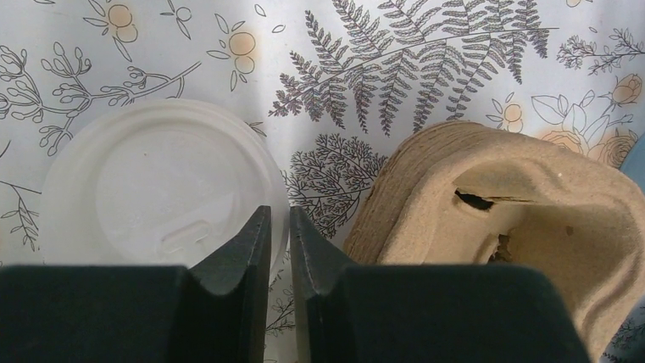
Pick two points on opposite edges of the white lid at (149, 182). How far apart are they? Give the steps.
Physical size ≈ 11.8 cm
Opposite edges: (47, 179), (285, 187)
Size in pixels = √((285 − 47)² + (187 − 179)²) = 238 px
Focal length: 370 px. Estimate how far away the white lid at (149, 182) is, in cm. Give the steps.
Distance = focal length × physical size ÷ size in pixels = 370 × 11.8 ÷ 238 = 18.3 cm
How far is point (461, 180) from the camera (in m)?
0.16
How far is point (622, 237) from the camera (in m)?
0.14
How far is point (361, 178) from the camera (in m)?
0.20
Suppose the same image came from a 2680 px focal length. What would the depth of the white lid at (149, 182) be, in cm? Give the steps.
Distance = focal length × physical size ÷ size in pixels = 2680 × 11.8 ÷ 238 = 132.9 cm
